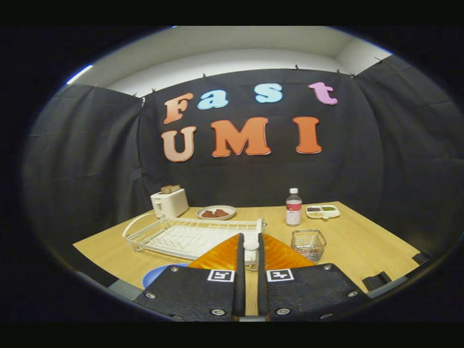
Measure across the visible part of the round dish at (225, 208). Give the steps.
Real size ≈ 20.0 cm
Opposite edges: (196, 212), (235, 212)
Apparent size = 235 - 196 = 39 px
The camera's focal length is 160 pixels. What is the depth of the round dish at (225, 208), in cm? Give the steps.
Distance = focal length × real size / apparent size = 160 × 20.0 / 39 = 82.1 cm
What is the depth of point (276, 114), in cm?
84.5
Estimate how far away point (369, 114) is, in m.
0.720
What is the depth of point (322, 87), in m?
0.764
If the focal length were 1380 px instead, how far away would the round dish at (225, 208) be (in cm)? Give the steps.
Distance = focal length × real size / apparent size = 1380 × 20.0 / 39 = 707.7 cm
